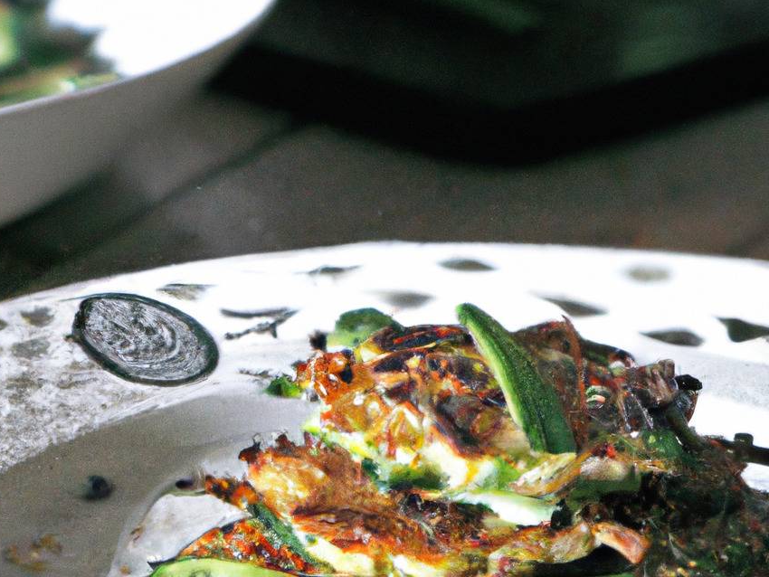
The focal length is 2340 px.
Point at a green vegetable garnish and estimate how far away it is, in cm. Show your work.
Pixel: (520, 383)
Opposite edges: (468, 304), (564, 450)
Span in pixels = sqrt((564 - 468)^2 + (450 - 304)^2) = 175 px
Actual span: about 4.2 cm
Distance = focal length * actual span / span in pixels = 2340 * 4.2 / 175 = 56.2 cm
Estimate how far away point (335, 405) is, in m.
0.576
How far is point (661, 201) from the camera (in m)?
0.832
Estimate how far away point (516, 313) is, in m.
0.634
